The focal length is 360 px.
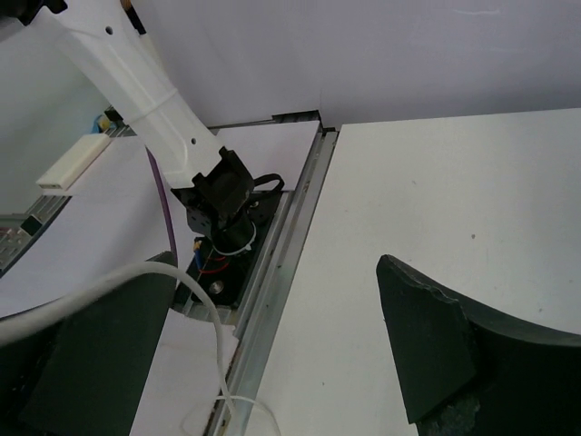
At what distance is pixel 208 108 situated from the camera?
748 millimetres

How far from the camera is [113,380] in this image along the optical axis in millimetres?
97

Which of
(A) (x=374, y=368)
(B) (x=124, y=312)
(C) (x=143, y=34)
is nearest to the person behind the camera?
(B) (x=124, y=312)

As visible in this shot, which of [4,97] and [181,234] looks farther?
[4,97]

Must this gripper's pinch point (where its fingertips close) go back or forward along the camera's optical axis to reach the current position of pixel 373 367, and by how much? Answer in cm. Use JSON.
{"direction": "forward", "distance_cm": 20.3}

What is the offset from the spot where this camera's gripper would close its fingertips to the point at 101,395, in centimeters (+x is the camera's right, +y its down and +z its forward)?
(-4.3, 2.8, -5.8)

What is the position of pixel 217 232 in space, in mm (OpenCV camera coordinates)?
(-93, 11, 452)

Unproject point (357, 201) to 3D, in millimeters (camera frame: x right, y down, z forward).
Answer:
(95, -32, 512)

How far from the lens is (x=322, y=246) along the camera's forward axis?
47.3cm

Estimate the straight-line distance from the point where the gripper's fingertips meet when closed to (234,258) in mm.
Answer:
351

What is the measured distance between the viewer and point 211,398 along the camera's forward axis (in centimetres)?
37.5

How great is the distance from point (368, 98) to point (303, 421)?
52.3 cm

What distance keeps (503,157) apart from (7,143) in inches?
39.88

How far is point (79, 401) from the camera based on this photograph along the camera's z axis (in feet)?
0.269

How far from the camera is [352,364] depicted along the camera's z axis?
359 millimetres

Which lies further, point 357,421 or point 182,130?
point 182,130

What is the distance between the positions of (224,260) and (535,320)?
0.364 m

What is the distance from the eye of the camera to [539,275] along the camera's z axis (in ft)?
1.199

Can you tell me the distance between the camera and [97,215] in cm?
68.1

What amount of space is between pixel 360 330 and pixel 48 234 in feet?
2.079

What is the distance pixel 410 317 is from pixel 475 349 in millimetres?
38

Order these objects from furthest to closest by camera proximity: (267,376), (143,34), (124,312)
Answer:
1. (143,34)
2. (267,376)
3. (124,312)

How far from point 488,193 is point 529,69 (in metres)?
0.229

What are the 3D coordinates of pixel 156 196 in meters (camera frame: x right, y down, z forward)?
(-0.252, -0.050, 0.666)

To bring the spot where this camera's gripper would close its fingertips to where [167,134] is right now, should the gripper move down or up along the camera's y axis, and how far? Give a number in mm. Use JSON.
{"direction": "up", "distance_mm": 107}

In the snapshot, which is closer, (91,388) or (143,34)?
(91,388)

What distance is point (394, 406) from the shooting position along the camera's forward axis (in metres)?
0.324
